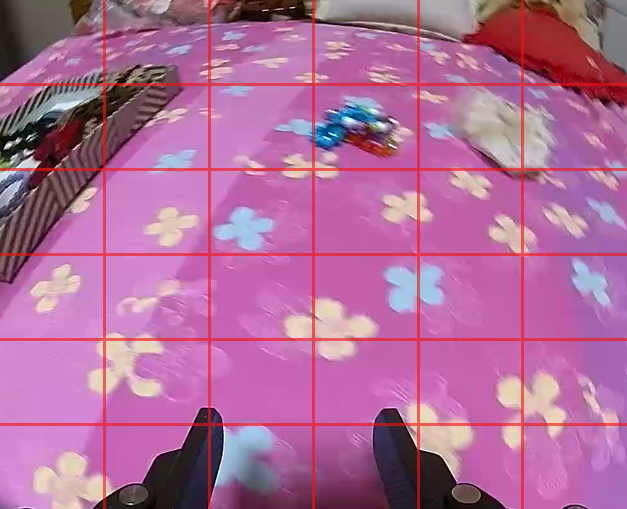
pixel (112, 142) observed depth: 0.33 metres
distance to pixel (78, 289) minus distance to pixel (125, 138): -0.13 metres
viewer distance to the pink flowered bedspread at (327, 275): 0.23 metres
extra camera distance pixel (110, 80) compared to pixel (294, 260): 0.17 metres
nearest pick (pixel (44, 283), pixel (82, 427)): Pixel (82, 427)
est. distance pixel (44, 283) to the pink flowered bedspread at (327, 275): 0.19 metres
